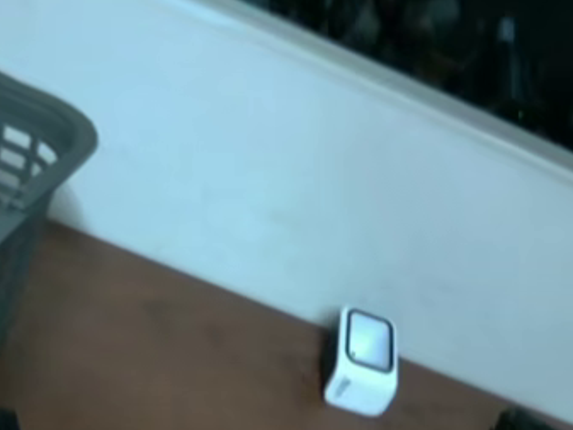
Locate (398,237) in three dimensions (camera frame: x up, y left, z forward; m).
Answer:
(-0.031, -0.152, 0.771)

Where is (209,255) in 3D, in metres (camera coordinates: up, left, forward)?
(-0.061, 0.114, 0.807)

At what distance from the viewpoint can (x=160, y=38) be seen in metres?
0.66

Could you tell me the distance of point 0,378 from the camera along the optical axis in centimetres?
55.4

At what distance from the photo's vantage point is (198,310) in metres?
0.77

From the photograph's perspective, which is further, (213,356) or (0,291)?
(213,356)

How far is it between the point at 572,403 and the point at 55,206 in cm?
87.5

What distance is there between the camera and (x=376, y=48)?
2.400ft

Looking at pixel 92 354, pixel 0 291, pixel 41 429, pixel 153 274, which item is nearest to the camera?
pixel 0 291

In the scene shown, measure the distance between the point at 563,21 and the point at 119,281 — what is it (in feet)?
2.17

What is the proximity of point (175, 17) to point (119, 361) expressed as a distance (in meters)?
0.41

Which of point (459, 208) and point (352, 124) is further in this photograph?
point (459, 208)

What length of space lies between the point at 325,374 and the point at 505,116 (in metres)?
0.43

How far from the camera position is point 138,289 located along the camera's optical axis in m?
0.75

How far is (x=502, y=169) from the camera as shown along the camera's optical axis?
2.343 feet

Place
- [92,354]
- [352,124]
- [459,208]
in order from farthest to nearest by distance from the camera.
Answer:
1. [459,208]
2. [352,124]
3. [92,354]

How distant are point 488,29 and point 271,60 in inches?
11.06

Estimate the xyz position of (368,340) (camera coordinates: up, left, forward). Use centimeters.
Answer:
(-17.0, -10.8, 74.3)

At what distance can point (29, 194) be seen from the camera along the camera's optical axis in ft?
1.27

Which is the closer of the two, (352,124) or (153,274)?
(352,124)

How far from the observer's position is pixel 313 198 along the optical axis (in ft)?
2.46

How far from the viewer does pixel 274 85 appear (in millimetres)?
677
